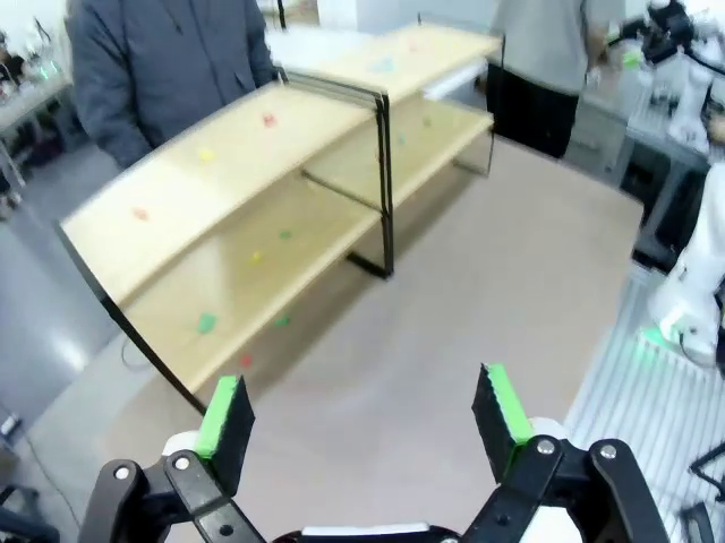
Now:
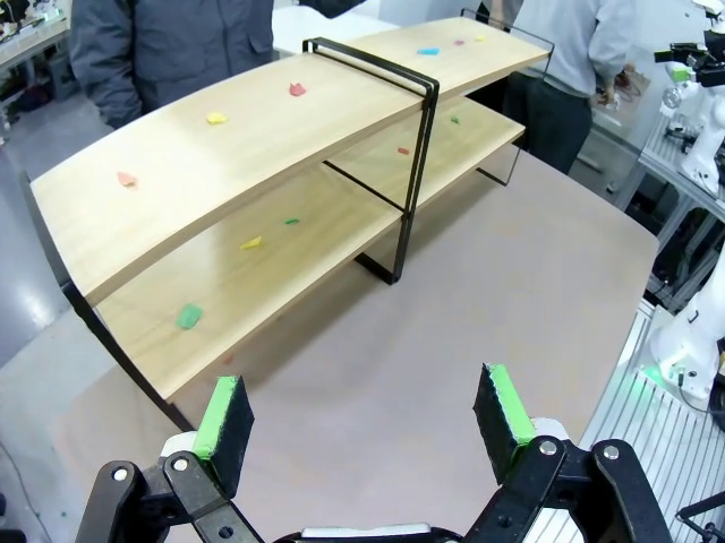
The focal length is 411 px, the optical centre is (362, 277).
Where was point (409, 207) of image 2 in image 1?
[386, 207]
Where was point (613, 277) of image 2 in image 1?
[598, 247]
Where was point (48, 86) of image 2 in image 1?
[56, 140]
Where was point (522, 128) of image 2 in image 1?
[491, 119]
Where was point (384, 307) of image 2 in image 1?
[381, 300]
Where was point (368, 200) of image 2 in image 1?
[351, 207]
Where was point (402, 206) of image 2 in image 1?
[380, 207]
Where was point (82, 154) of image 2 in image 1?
[100, 197]
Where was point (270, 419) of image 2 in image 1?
[282, 412]
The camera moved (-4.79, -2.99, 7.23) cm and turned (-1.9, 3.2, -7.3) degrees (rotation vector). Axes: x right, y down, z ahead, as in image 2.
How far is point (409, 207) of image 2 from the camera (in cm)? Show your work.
Same point in image 1: (386, 207)
Lens distortion: small
Without the rotation = (386, 207) rotated by (1.9, -3.2, 7.3) degrees = (373, 195)
Disparity in x = 373 - 409 = -36 px
Pixels from centre = 373 - 362 = 11 px
Depth = (focal length × move right - pixels from centre × move ahead) / disparity = (411 × (-4.79) - 11 × 7.23) / (-36) = (-1968.69 - 79.53) / (-36) = -2048.22 / (-36) = 56.9 cm
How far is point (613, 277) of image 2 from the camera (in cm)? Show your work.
Same point in image 1: (598, 247)
Lens distortion: too large to triangulate
Depth ≈ 74.6 cm
